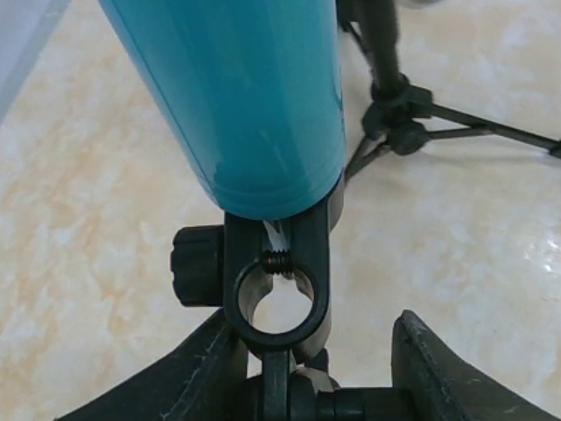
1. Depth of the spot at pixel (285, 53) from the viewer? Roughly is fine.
9cm
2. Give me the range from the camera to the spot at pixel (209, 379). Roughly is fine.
10cm
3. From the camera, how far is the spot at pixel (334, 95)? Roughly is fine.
11cm
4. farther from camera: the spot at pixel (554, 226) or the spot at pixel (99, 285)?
the spot at pixel (99, 285)
